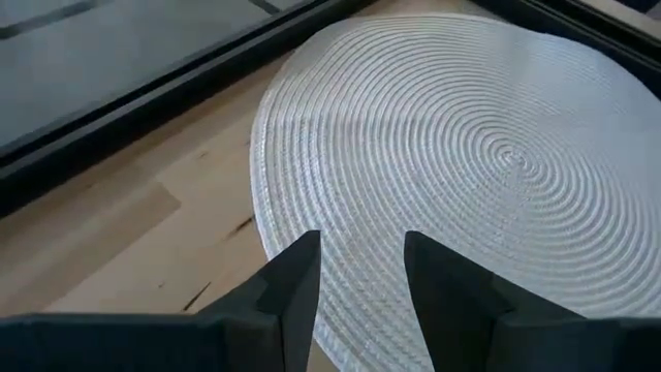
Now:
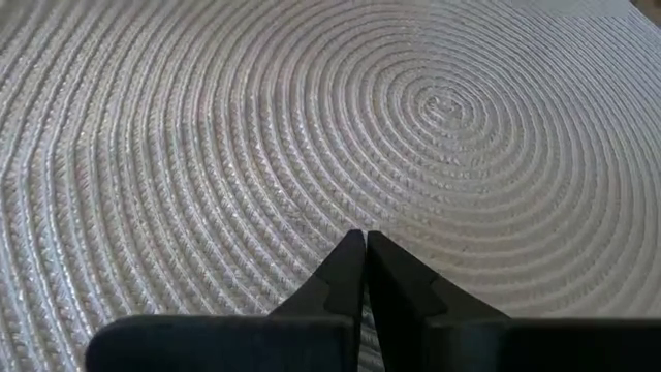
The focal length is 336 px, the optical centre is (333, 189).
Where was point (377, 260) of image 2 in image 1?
on the gripper
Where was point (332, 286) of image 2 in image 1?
on the gripper
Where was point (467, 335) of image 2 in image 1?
on the gripper
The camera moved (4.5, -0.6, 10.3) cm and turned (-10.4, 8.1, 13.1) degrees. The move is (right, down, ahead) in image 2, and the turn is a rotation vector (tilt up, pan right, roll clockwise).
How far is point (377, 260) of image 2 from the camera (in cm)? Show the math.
Same point in image 1: it moves with the camera, so can't triangulate
Depth ≈ 8.6 cm
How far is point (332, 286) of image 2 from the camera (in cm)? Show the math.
Same point in image 1: it moves with the camera, so can't triangulate
Depth ≈ 6.7 cm
